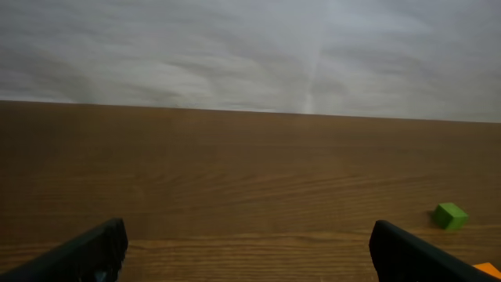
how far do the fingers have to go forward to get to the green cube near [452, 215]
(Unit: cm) The forward offset of the green cube near [452, 215] from the gripper's fingertips along the approach axis is 21.2 centimetres.
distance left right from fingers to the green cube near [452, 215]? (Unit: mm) The lateral move that lines the hand up with the green cube near [452, 215] is 273 millimetres to the right.
